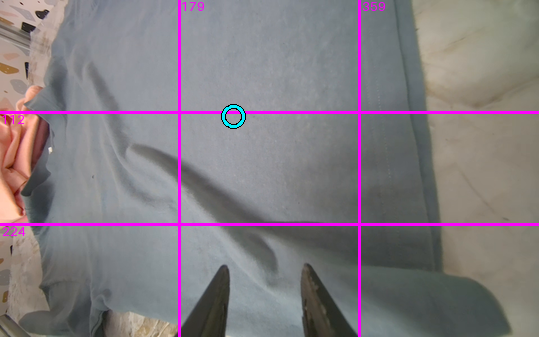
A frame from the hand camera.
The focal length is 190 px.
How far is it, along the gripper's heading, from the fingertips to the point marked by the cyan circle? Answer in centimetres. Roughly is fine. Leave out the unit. 12
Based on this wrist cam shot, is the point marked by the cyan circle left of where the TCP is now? yes
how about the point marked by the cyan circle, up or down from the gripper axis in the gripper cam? up
